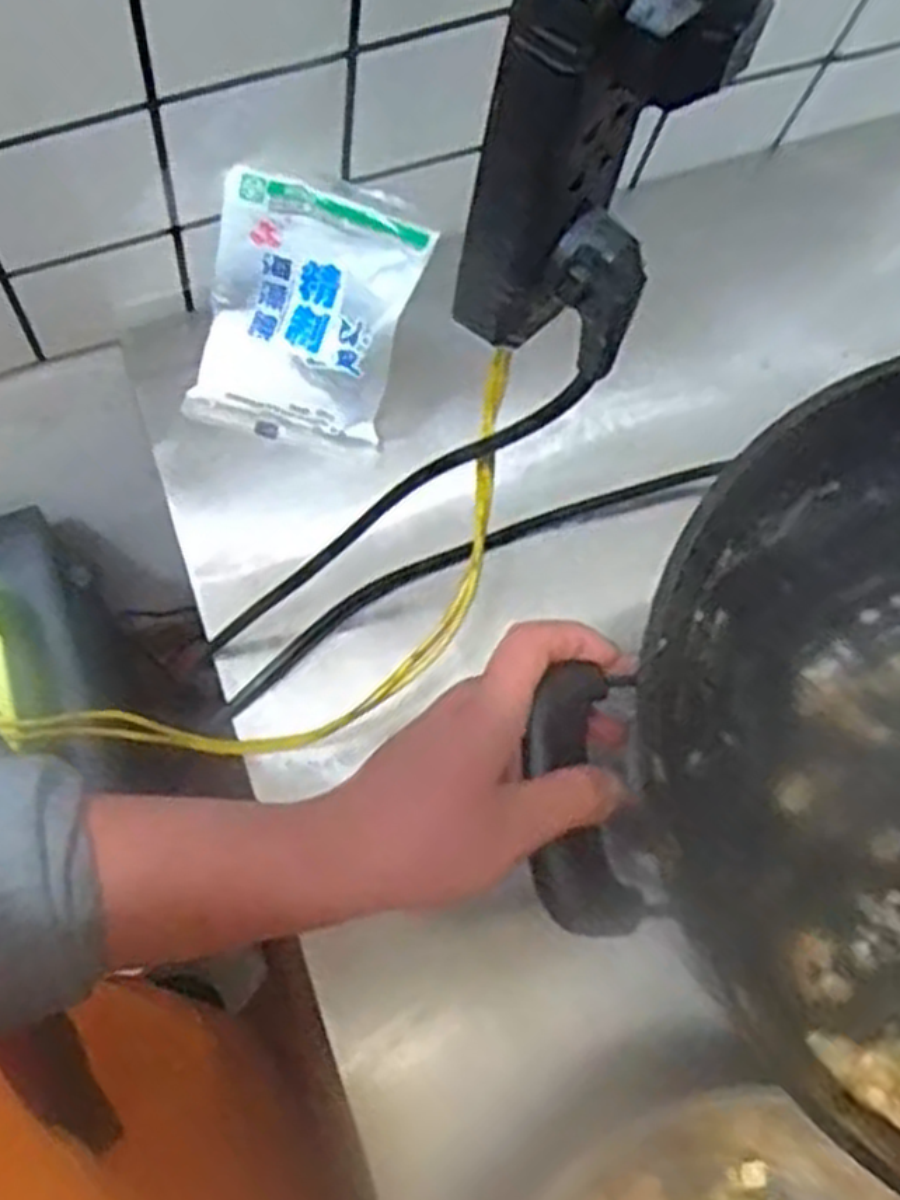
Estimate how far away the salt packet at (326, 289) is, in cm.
62.1
